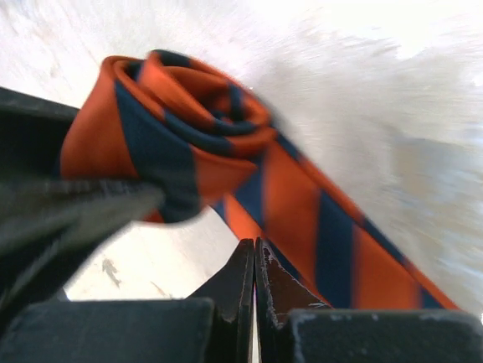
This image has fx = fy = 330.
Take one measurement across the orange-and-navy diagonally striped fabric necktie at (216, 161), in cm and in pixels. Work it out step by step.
Real size ≈ 12.8 cm
Edges: (89, 98), (400, 252)
Size in pixels = √((400 - 89)² + (252 - 98)²) = 347 px
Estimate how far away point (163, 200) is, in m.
0.123
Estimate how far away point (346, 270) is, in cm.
14.5
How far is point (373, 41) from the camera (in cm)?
12.5
